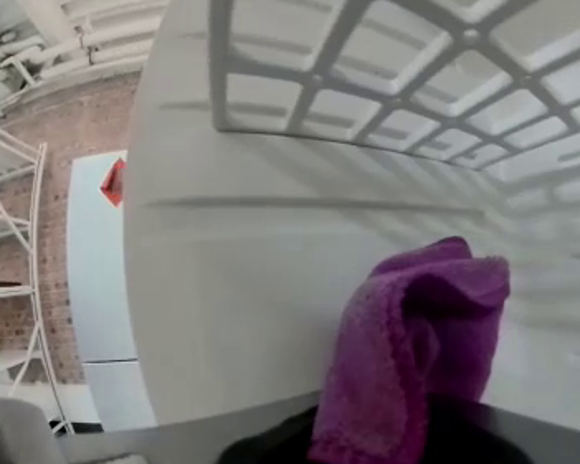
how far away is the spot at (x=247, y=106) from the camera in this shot About 10.1cm.
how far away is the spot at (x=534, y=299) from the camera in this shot About 9.8cm.
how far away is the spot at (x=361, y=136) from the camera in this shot About 10.5cm.
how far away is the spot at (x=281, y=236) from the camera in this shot About 9.9cm.
